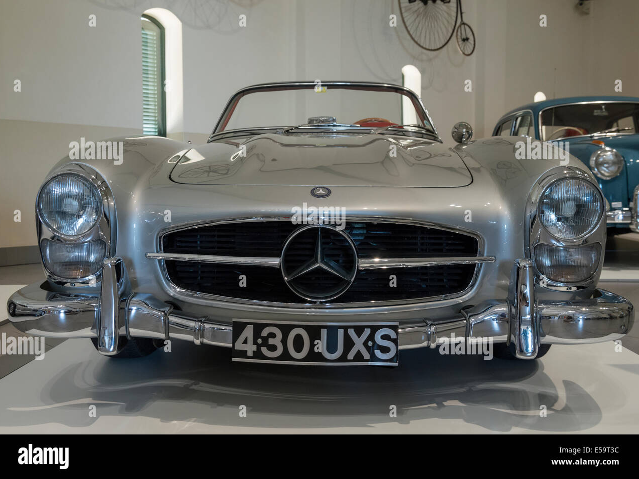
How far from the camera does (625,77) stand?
845cm

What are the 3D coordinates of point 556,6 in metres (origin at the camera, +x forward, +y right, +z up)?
(8.76, 3.82, 3.77)

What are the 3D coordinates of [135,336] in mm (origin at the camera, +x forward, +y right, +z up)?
(1421, -481, -254)

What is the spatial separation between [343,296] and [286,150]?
1.88 ft

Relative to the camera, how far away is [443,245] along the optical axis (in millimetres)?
1466

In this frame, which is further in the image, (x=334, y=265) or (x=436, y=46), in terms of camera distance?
(x=436, y=46)

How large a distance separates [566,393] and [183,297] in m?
1.15

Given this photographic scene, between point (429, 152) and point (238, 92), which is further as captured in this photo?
point (238, 92)

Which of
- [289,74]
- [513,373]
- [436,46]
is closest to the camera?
[513,373]

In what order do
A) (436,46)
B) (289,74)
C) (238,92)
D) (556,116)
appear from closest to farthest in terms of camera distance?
(238,92) < (556,116) < (289,74) < (436,46)

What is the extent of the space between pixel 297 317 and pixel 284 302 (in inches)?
2.1

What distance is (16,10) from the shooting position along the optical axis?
407 cm

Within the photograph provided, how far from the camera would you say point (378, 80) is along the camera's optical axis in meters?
6.99

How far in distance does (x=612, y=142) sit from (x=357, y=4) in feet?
13.2

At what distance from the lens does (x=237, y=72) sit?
5.90 m

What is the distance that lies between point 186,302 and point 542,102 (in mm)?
3826

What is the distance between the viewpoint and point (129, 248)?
1.49 m

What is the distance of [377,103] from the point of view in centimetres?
298

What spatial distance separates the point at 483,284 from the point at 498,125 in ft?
12.4

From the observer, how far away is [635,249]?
491 cm

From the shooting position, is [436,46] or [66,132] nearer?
[66,132]

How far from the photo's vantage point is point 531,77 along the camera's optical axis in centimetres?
847

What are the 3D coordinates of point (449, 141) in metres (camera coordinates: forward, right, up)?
(7.53, 1.81, 1.36)
